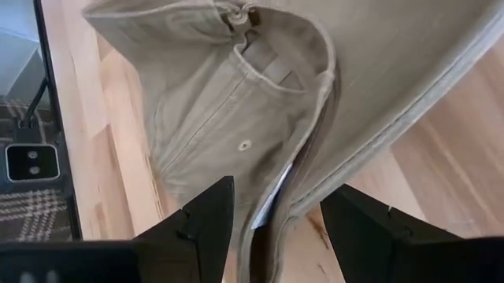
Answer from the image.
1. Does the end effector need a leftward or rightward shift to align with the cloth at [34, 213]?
left
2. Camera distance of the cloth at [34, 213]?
27.9 centimeters
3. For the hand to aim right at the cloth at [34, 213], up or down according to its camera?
down
